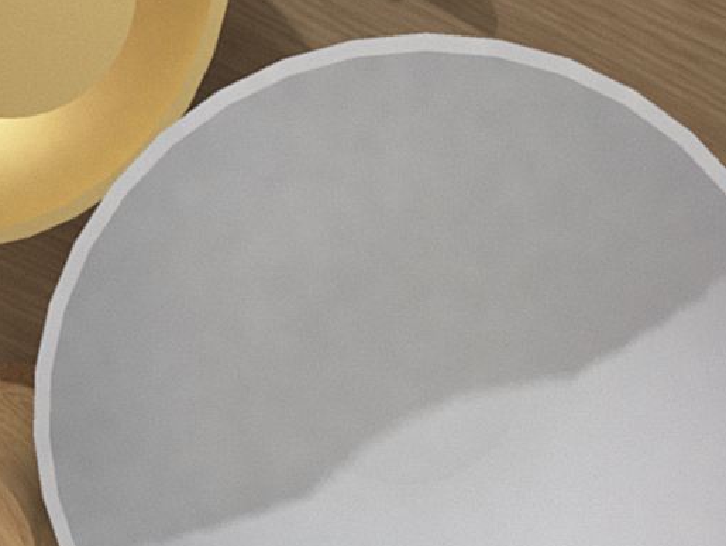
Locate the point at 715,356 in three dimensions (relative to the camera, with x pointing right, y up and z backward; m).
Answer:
(0.077, -0.018, -0.151)

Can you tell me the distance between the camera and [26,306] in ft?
0.58

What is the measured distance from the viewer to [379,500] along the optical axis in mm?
180

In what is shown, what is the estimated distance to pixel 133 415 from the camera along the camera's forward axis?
0.513 feet

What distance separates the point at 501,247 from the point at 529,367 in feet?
0.10

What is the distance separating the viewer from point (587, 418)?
0.569ft

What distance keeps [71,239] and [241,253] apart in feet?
0.15

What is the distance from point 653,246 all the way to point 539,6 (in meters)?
0.06

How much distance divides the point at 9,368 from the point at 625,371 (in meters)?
0.15

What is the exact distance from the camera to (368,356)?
17.5 cm

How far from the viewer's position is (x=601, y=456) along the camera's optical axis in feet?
0.56

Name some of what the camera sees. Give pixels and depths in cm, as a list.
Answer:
- bowl (425, 344): 17.5 cm

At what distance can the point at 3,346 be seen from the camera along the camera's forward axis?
17.9cm

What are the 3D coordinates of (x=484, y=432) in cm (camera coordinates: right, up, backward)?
(3.1, -4.1, -17.8)

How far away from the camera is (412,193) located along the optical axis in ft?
0.54
